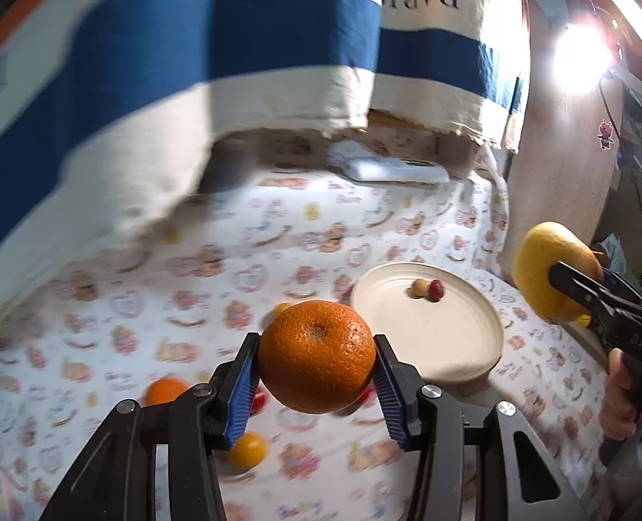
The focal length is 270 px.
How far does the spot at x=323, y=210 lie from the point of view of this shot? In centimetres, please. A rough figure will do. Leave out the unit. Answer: 26
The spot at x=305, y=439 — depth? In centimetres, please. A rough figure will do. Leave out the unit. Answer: 18
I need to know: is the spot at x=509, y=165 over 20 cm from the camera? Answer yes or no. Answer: Yes.
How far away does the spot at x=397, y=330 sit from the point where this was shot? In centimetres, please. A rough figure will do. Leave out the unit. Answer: 28
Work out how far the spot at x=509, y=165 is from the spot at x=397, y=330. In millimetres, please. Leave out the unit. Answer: 387
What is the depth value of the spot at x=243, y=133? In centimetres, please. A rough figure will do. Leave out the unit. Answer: 21
